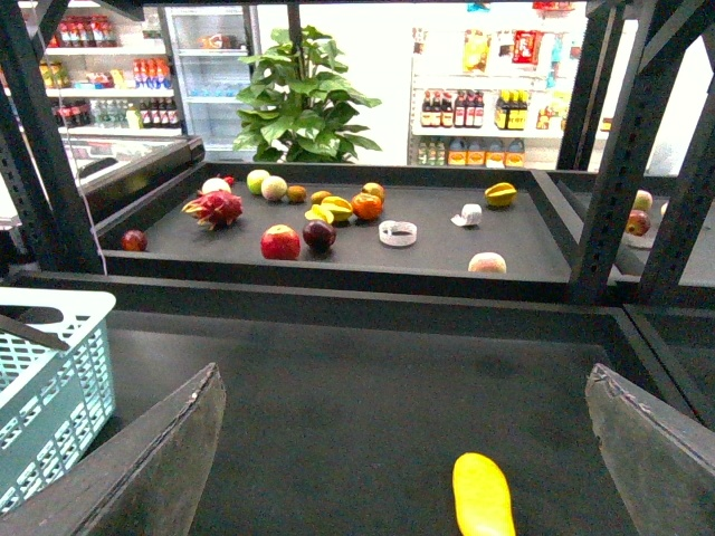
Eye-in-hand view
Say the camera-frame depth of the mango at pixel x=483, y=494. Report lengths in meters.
about 0.507 m
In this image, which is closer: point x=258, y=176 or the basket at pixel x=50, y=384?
the basket at pixel x=50, y=384
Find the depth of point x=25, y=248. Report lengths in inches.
about 37.2 in
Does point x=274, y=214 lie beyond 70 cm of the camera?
yes
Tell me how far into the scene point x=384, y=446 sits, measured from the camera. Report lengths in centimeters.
about 61.7 cm
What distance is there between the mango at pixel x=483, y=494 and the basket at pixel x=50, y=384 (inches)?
about 20.1 in
